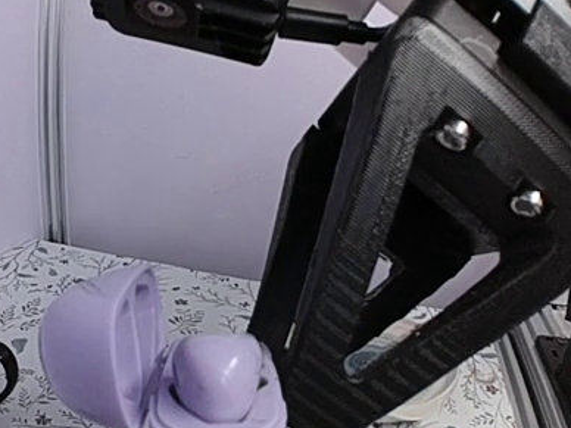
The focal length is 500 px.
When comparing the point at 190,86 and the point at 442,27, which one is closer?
the point at 442,27

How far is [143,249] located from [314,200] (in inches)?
26.36

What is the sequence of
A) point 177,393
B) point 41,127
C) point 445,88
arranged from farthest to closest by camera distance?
point 41,127 > point 445,88 > point 177,393

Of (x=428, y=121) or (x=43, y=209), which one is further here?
(x=43, y=209)

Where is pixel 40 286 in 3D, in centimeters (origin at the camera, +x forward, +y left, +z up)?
(60.3, 32.1, -9.8)

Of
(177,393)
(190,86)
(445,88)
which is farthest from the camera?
(190,86)

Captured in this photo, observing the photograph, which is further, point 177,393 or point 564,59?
point 564,59

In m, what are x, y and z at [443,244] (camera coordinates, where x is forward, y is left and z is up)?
(0.145, -0.047, -0.009)

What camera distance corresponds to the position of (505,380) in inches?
19.21

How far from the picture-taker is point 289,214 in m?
0.146

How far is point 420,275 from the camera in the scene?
0.150m

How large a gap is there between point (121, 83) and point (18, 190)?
236mm

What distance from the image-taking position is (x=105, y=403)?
2.56 inches

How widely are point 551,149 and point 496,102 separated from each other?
0.050 ft

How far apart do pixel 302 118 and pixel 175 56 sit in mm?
203

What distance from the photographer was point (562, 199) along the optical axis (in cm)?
9.0

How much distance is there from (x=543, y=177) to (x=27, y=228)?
0.803 meters

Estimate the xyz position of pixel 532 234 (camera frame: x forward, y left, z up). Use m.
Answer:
(0.097, -0.052, -0.004)

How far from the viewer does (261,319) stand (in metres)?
0.140

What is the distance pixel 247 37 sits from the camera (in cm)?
12.4

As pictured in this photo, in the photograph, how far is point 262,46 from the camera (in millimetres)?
127

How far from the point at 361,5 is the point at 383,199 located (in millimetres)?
64

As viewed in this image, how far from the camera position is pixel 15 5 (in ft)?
2.039
